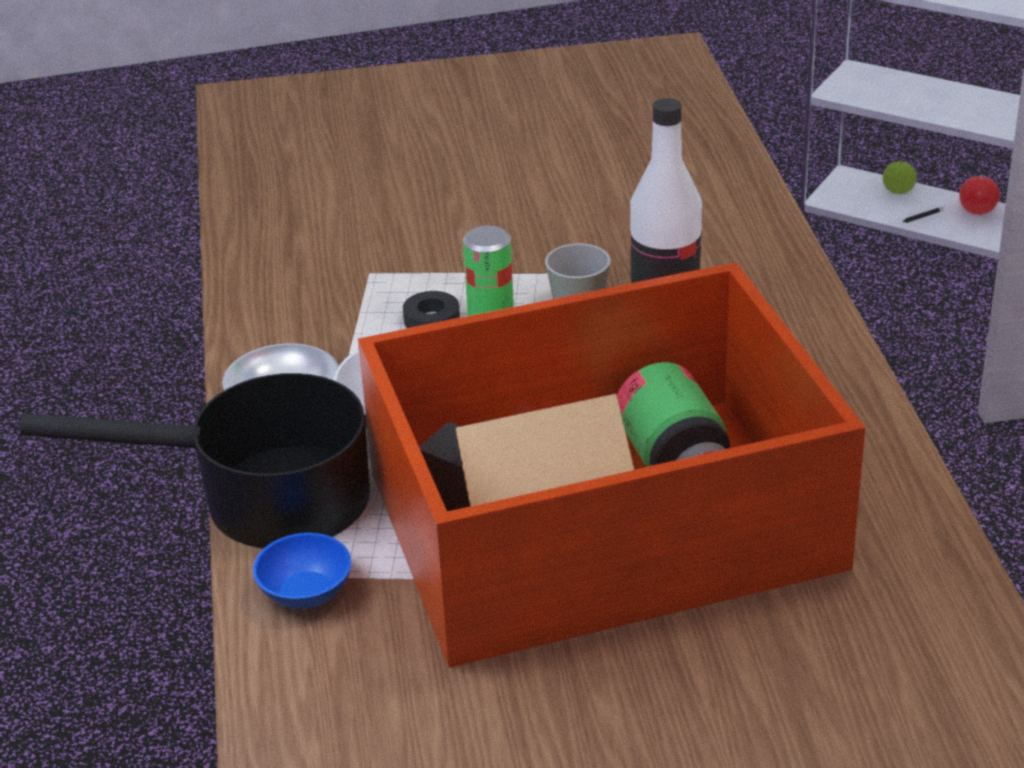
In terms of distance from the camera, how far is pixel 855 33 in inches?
177.65

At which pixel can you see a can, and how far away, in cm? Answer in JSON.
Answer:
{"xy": [488, 270], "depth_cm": 201.0}

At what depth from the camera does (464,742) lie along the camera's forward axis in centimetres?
158.6

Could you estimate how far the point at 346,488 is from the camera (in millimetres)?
1800

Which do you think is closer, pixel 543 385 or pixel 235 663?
pixel 235 663

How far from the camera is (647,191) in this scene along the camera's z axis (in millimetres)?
1930

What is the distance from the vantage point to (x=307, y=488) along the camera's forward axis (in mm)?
1766

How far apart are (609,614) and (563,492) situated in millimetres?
157

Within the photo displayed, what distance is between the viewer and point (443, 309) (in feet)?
6.92

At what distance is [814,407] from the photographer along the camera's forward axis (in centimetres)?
172.2

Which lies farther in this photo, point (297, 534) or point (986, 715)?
point (297, 534)

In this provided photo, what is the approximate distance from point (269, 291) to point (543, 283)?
32.8 cm

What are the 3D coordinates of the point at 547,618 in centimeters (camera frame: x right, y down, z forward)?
(3.2, 21.3, 166.3)

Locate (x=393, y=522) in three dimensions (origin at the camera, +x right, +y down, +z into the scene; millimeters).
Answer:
(-117, 137, 1815)

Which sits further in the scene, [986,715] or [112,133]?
[112,133]

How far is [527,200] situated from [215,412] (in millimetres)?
638

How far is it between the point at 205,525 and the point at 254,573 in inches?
53.96

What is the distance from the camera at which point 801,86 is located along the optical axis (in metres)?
4.29

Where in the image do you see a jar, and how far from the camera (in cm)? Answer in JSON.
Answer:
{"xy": [667, 413], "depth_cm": 181.3}
